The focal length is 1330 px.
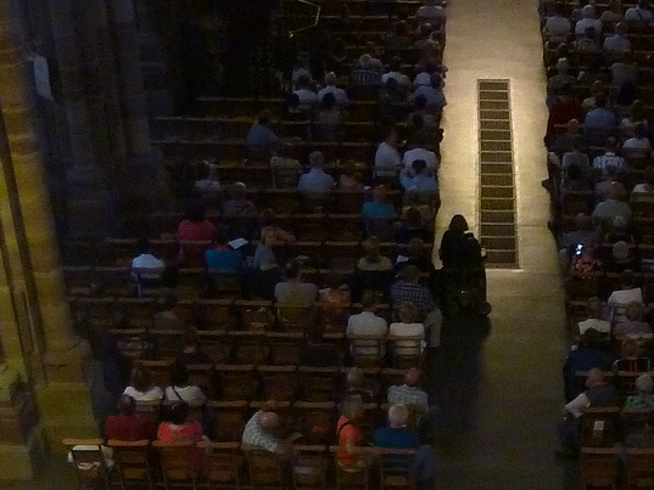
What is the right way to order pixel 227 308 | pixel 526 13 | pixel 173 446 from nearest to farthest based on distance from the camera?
pixel 173 446, pixel 227 308, pixel 526 13

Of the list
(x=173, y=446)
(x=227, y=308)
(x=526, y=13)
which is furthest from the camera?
(x=526, y=13)

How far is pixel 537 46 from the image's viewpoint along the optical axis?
23.9 meters

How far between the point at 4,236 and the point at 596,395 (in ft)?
19.3

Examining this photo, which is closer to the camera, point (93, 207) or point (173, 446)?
point (173, 446)

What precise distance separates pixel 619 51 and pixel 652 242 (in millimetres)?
6025

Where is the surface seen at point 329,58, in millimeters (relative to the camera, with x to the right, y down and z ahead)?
(55, -3046, 21938)

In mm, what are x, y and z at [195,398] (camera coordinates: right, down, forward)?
(-1289, 1521, 13326)

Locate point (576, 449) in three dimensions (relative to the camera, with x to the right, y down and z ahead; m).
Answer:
(2.54, 2.09, 13.34)

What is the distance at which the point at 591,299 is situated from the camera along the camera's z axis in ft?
49.0

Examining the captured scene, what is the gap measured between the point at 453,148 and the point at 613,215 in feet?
14.7

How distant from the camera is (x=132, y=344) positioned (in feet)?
46.8

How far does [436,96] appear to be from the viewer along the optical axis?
19662 millimetres

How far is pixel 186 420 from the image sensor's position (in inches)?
518

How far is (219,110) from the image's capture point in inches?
841

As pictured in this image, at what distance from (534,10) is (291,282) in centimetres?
1272

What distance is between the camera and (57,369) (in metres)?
13.7

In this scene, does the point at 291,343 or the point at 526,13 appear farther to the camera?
the point at 526,13

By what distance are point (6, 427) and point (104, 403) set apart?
1144 millimetres

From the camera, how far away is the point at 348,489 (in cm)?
1289

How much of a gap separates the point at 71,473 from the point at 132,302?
90.8 inches

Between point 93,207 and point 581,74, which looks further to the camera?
point 581,74

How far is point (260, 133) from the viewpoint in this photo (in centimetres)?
1867
